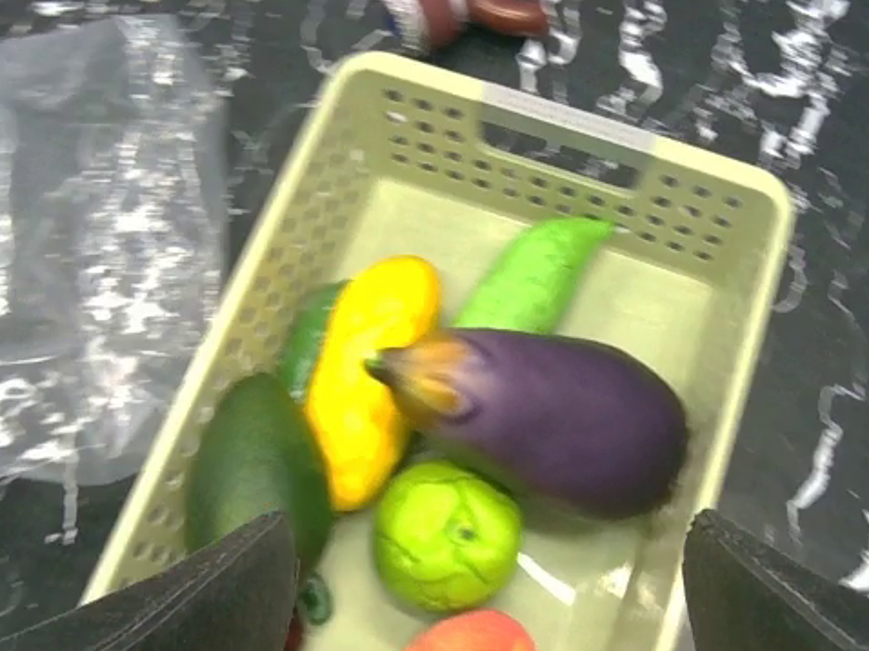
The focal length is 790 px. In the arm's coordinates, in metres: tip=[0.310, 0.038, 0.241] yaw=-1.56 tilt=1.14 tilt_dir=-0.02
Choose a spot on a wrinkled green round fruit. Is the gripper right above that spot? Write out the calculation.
Wrinkled green round fruit: at (446, 522)
Spot straight below the gripper: (460, 587)
Offset right in the picture: about -0.006 m
Offset up in the picture: about 0.026 m
Picture right, in the arm's axes = (cos(yaw), sin(yaw)) = (cos(-1.56), sin(-1.56)) = (0.011, -1.000)
Picture up, in the arm's axes = (-sin(yaw), cos(yaw)) = (1.000, 0.011)
Move = offset right * picture right + offset up * picture up = -0.006 * (0.011, -1.000) + 0.026 * (1.000, 0.011) = (0.026, 0.006) m
Target = tip + move = (0.310, 0.038) + (0.026, 0.006) = (0.336, 0.044) m
Length of the move = sqrt(0.026^2 + 0.006^2) = 0.027 m
Lined up (within 0.02 m)? 0.027 >= 0.02, so no
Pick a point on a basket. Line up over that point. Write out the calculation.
Basket: at (402, 182)
Spot straight below the gripper: (460, 587)
Offset right in the picture: about -0.030 m
Offset up in the picture: about 0.203 m
Picture right, in the arm's axes = (cos(yaw), sin(yaw)) = (cos(-1.56), sin(-1.56)) = (0.011, -1.000)
Picture up, in the arm's axes = (-sin(yaw), cos(yaw)) = (1.000, 0.011)
Move = offset right * picture right + offset up * picture up = -0.030 * (0.011, -1.000) + 0.203 * (1.000, 0.011) = (0.203, 0.032) m
Target = tip + move = (0.310, 0.038) + (0.203, 0.032) = (0.513, 0.070) m
Length of the move = sqrt(0.203^2 + 0.032^2) = 0.206 m
Already lined up (within 0.02 m)? 0.206 >= 0.02, so no
